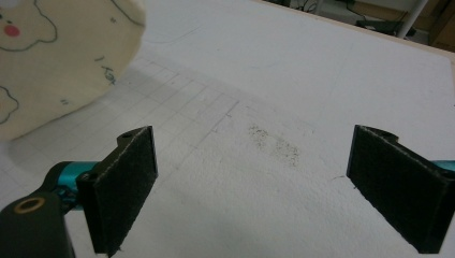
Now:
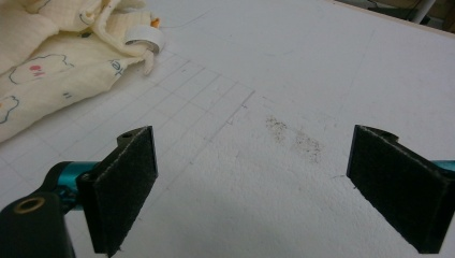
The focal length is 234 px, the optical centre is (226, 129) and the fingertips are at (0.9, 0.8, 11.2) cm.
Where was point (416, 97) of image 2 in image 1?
[390, 105]
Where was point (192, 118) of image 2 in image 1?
[179, 127]
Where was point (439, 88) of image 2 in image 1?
[411, 97]
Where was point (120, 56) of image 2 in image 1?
[114, 67]
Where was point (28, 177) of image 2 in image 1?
[23, 184]
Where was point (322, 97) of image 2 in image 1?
[302, 106]
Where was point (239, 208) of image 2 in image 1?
[221, 208]
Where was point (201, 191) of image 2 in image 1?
[186, 194]
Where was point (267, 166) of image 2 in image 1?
[248, 170]
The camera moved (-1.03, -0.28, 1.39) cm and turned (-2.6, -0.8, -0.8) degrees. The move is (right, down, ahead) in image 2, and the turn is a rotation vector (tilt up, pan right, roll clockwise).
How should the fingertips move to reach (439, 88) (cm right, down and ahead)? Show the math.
Same point in image 1: (411, 97)
Lens distortion: small
Without the rotation = (411, 97) rotated by (2.6, 0.8, 0.8) degrees = (418, 88)
Shift in x = 418 - 439 = -21 px
Pixels from centre = 418 - 226 = 192 px
Depth = (focal length · move right - pixels from centre · move ahead) / shift = (234 · (-1.03) - 192 · 1.39) / (-21) = (-241.02 - 266.88) / (-21) = -507.9 / (-21) = 24.2 cm
Right of the camera ≈ 22.3 cm
Down from the camera ≈ -4.3 cm
Offset = (right, down, depth) - fingertips = (22.3, -4.3, 24.2) - (0.9, 0.8, 11.2) = (21.4, -5.1, 13.0) cm
Between the fingers? no
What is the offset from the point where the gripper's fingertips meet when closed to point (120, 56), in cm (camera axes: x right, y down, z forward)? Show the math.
Same point in image 1: (114, 67)
Lens distortion: small
Without the rotation = (114, 67) rotated by (2.6, 0.8, 0.8) degrees = (117, 54)
Shift in x = 117 - 120 = -3 px, too small to triangulate
Estimated depth ≈ 23.7 cm
Right of the camera ≈ -10.9 cm
Down from the camera ≈ -7.5 cm
Offset = (right, down, depth) - fingertips = (-10.9, -7.5, 23.7) - (0.9, 0.8, 11.2) = (-11.8, -8.3, 12.5) cm
Between the fingers? no
